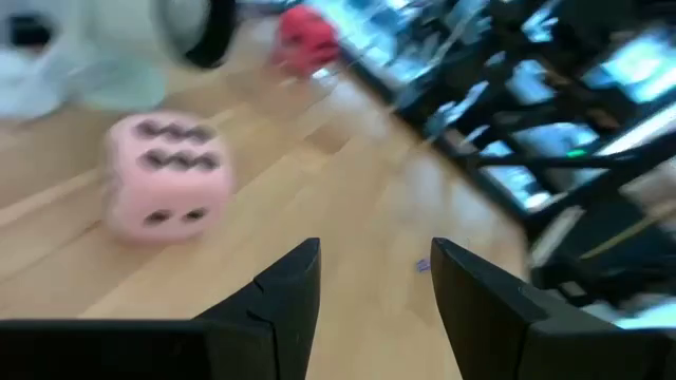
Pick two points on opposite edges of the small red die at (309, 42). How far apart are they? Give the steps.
Real span ≈ 12.7 cm
Endpoints: (278, 28), (337, 56)
Span in pixels = √((337 − 278)² + (56 − 28)²) = 65 px
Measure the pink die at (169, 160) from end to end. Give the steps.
Real span ≈ 11.8 cm
Endpoints: (169, 112), (169, 241)
Span in pixels = 241 − 112 = 129 px
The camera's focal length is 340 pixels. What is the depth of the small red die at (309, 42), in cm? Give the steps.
Depth = focal length × real span ÷ span in pixels = 340 × 12.7 ÷ 65 = 66.4 cm
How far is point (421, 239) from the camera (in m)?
0.608
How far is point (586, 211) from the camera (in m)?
0.935
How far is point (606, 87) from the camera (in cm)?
33.3
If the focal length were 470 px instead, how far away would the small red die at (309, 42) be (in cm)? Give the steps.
Depth = focal length × real span ÷ span in pixels = 470 × 12.7 ÷ 65 = 91.8 cm
